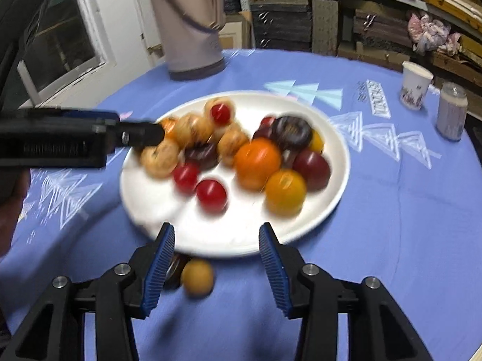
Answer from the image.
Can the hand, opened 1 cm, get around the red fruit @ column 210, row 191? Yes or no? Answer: No.
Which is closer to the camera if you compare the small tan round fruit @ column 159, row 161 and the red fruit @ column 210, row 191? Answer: The red fruit.
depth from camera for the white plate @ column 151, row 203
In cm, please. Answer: About 22.6 cm.
